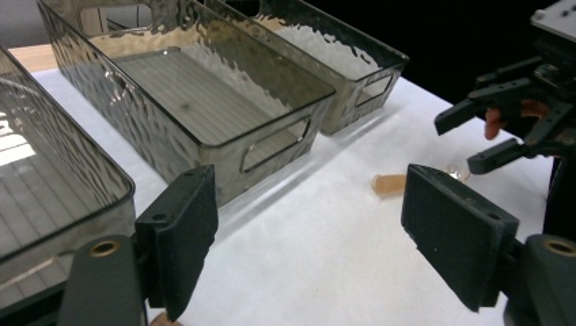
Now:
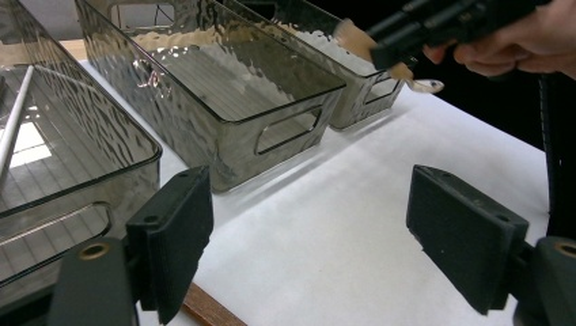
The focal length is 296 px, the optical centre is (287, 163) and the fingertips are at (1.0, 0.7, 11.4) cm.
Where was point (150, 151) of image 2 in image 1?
[122, 186]
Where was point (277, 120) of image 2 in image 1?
[263, 136]
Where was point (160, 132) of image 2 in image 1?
[139, 149]
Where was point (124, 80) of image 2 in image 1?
[97, 93]
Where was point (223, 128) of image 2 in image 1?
[204, 152]
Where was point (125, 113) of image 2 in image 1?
[93, 143]
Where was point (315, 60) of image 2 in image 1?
[302, 64]
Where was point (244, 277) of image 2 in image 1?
[234, 309]
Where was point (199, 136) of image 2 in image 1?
[179, 157]
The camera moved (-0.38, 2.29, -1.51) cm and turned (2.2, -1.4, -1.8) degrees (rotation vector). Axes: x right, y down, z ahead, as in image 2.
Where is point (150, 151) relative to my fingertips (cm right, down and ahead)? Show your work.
In image 1: (122, 186)
Lens distortion: small
Corrected for the turn = (122, 186) rotated by (-2.2, 1.4, 1.8) degrees = (130, 192)
Parallax in y = 192 - 151 = 41 px
Pixels from centre = 192 - 163 = 29 px
Depth = (focal length * move down - pixels from centre * move ahead) / parallax = (296 * 2.29 - 29 * (-1.51)) / 41 = (677.84 - (-43.79)) / 41 = 721.63 / 41 = 17.6 cm
Right of the camera = (x - centre x) * depth / focal length = (150 - 287) * 17.6 / 296 = -8.1 cm
Down from the camera = (y - centre y) * depth / focal length = (151 - 163) * 17.6 / 296 = -0.7 cm
Offset = (right, down, depth) - fingertips = (-8.1, -0.7, 17.6) - (1.0, 0.7, 11.4) = (-9.1, -1.4, 6.2) cm
Would the fingertips close on that exact spot? no
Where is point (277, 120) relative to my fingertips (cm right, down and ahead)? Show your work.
In image 1: (263, 136)
Lens distortion: small
Corrected for the turn = (263, 136) rotated by (-2.2, 1.4, 1.8) degrees = (271, 147)
Parallax in y = 147 - 120 = 27 px
Pixels from centre = 147 - 163 = -16 px
Depth = (focal length * move down - pixels from centre * move ahead) / parallax = (296 * 2.29 - (-16) * (-1.51)) / 27 = (677.84 - 24.16) / 27 = 653.68 / 27 = 24.2 cm
Right of the camera = (x - centre x) * depth / focal length = (277 - 287) * 24.2 / 296 = -0.8 cm
Down from the camera = (y - centre y) * depth / focal length = (120 - 163) * 24.2 / 296 = -3.5 cm
Offset = (right, down, depth) - fingertips = (-0.8, -3.5, 24.2) - (1.0, 0.7, 11.4) = (-1.8, -4.2, 12.8) cm
Would the fingertips close on that exact spot? no
